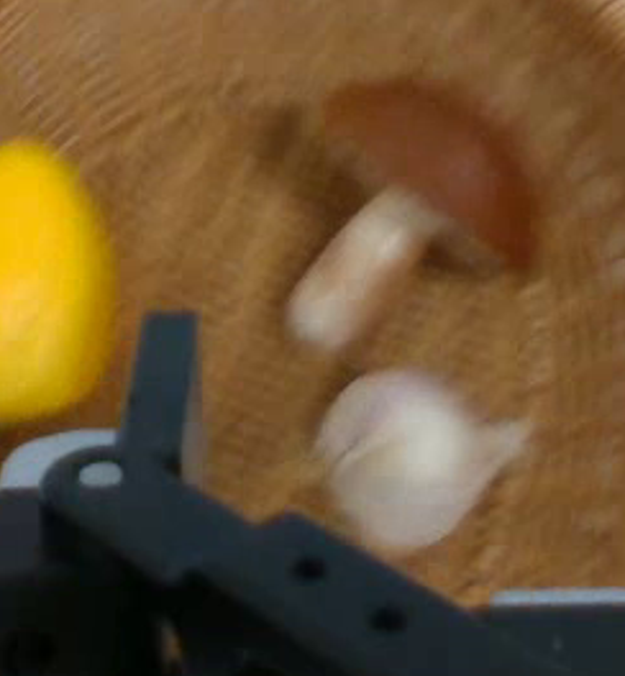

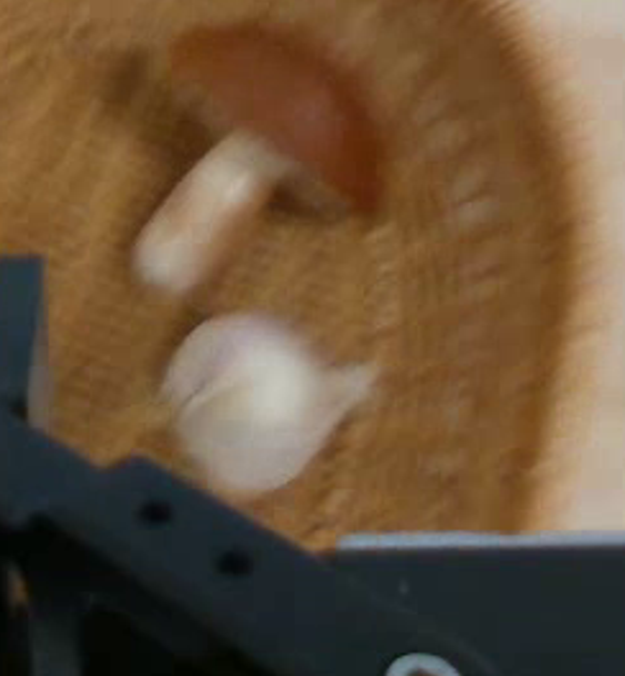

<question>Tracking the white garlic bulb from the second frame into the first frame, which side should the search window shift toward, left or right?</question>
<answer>right</answer>
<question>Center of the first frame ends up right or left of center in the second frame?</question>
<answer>left</answer>
